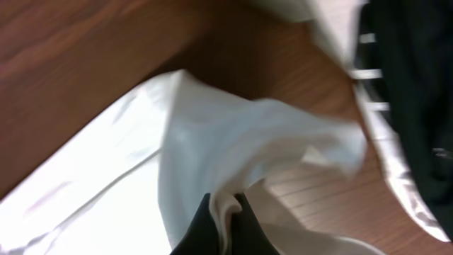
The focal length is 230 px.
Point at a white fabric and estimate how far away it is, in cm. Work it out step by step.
Location: (82, 209)
Opposite edges: (44, 163), (360, 161)
Size in the image = sqrt((360 - 44)^2 + (163 - 161)^2) = 316 px
True size: about 34.1 cm
Distance = focal length * true size / size in the image = 230 * 34.1 / 316 = 24.8 cm
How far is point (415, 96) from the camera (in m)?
0.185
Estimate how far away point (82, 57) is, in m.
0.221
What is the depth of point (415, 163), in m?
0.199
